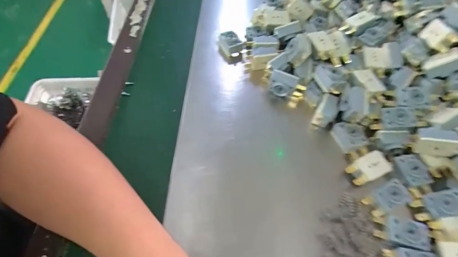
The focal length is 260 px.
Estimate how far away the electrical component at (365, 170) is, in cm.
29.7
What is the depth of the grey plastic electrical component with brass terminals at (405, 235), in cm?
26.4
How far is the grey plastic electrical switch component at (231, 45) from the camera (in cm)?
39.9
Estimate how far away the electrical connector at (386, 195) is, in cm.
28.2
